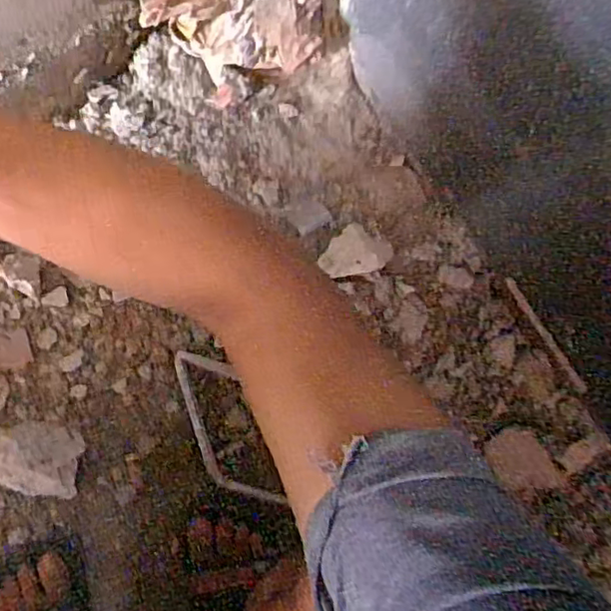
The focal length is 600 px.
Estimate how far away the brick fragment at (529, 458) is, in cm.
68.7
